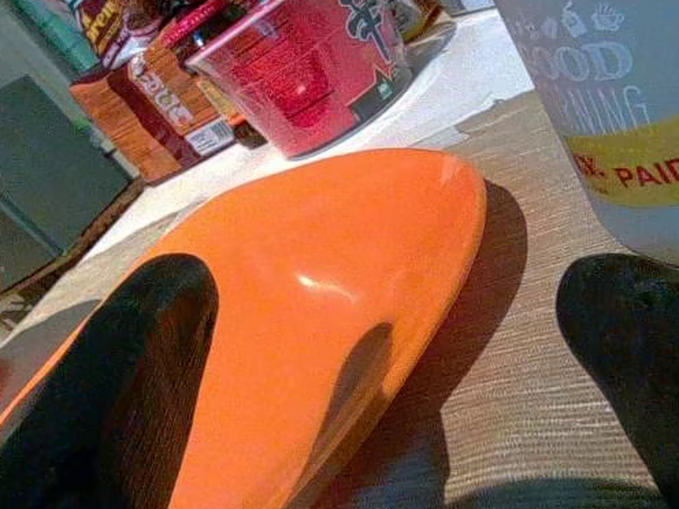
The camera is separated from the spot at pixel 542,223 by one hundred forty-nine millimetres.
For the spot at pixel 467,390 versus the spot at pixel 475,6, closer to the camera is the spot at pixel 467,390.
Seen from the camera, of the spot at pixel 563,218 and the spot at pixel 489,465 the further one is the spot at pixel 563,218.
Seen from the camera, the spot at pixel 345,86 lies at a depth of three hundred seven millimetres.
The estimated distance from the spot at pixel 467,390 to the spot at pixel 489,465 is twenty millimetres.
The estimated distance from the spot at pixel 508,390 to the spot at pixel 475,6 is three hundred fifteen millimetres.
The spot at pixel 508,390 has a depth from the camera of one hundred fifteen millimetres.
The spot at pixel 542,223 lies at a distance from the spot at pixel 563,218 of about six millimetres.
